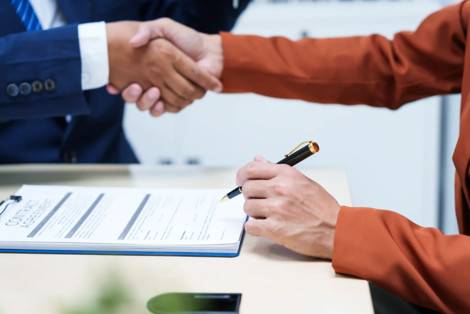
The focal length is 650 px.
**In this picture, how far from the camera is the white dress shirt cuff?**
about 93 centimeters

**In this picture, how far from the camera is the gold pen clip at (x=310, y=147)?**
about 71 centimeters

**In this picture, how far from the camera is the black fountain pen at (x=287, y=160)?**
about 74 centimeters

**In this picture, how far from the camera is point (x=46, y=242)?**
about 68 centimeters

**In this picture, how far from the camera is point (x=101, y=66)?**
about 94 centimeters

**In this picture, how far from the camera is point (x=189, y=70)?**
about 102 centimeters

